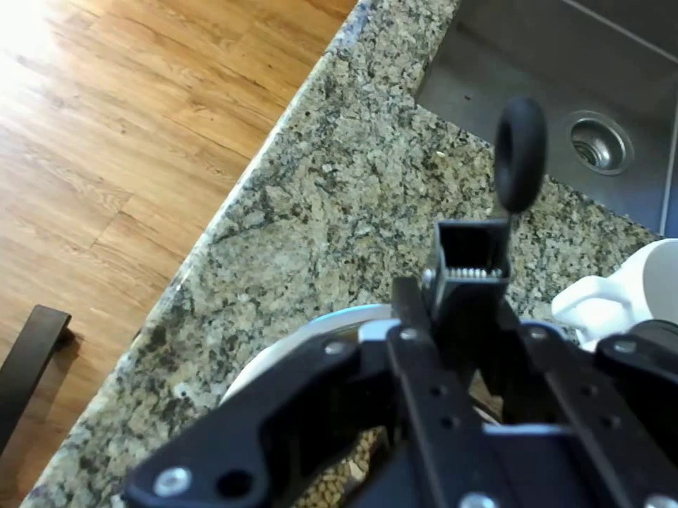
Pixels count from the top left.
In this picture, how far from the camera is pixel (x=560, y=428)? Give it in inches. Looks like 3.6 in.
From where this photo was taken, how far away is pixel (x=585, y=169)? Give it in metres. Somewhere near 0.737 m.
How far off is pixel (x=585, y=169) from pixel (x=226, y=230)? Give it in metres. Approximately 0.568 m.
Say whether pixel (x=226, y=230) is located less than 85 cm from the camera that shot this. Yes.
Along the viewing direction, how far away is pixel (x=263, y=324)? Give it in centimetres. I'd say 36.5 cm.
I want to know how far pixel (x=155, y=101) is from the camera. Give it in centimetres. Roughly 141.2 cm from the viewpoint.
